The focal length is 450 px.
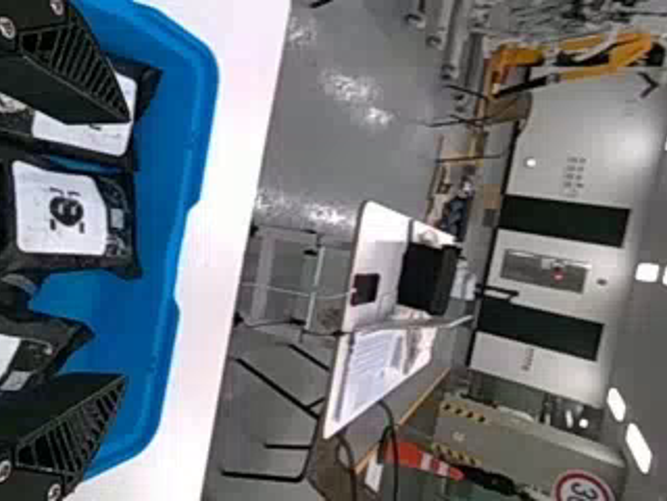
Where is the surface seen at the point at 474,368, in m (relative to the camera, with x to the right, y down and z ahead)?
(2.952, 2.508, 9.886)

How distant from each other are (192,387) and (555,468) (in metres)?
8.119

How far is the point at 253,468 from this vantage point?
2308 millimetres

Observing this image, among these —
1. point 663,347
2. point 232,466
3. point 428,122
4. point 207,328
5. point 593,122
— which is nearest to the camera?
point 207,328

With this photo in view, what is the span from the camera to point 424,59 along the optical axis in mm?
3585

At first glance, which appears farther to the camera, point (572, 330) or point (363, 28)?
point (572, 330)

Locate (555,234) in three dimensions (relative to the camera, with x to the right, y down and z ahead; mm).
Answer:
(4240, -303, 9083)

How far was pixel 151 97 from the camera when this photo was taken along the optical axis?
34.3 centimetres

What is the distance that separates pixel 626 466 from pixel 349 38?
7.346 m

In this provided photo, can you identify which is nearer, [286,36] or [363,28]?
[286,36]

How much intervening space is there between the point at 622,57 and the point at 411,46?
325.1 centimetres

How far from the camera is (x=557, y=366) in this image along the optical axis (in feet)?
30.388

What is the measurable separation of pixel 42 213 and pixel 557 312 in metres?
10.133

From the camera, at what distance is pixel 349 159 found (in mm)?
2682

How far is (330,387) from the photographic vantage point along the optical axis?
1.091 meters

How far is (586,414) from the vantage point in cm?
902.0

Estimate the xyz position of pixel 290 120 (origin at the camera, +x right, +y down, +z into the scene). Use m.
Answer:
(-0.201, -0.597, 2.054)

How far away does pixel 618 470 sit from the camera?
684.9 cm

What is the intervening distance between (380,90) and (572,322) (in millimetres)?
7942

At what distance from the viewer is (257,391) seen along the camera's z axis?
7.223 feet

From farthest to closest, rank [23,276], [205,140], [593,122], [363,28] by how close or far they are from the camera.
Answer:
[593,122] > [363,28] > [205,140] > [23,276]

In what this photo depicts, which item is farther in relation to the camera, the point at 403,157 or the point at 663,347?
the point at 663,347

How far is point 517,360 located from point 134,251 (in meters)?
10.266
